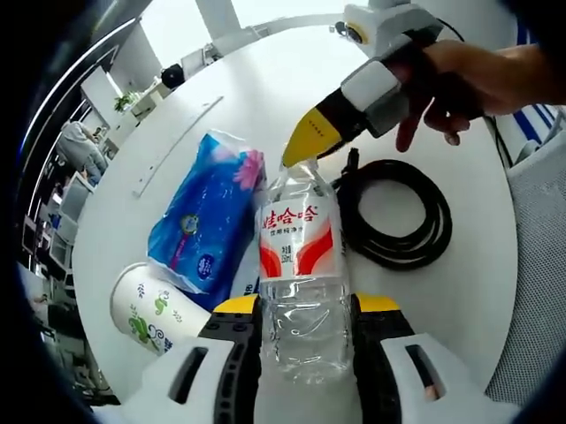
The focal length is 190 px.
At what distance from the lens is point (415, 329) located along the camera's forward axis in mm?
108

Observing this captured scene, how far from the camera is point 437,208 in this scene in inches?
5.57

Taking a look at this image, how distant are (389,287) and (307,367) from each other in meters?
0.086

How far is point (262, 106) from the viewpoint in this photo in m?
0.278

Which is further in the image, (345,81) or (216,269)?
(216,269)

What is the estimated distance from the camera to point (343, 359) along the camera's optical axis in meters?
0.086

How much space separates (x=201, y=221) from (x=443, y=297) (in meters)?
0.222

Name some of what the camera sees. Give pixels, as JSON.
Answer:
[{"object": "water bottle", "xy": [301, 265]}]

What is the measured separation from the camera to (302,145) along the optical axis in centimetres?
12.0

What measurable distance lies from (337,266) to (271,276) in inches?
1.50

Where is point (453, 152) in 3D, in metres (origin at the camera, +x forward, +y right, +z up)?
(0.171, 0.197, 0.085)

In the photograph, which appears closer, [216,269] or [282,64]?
[216,269]

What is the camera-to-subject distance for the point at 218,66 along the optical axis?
0.587 m

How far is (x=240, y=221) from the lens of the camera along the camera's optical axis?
0.499 ft

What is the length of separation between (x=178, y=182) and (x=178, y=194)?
11.5cm

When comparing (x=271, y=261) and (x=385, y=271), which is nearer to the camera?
(x=271, y=261)

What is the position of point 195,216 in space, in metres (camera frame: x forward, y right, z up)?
(0.152, -0.097, 0.001)

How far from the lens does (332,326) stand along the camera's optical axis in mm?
92
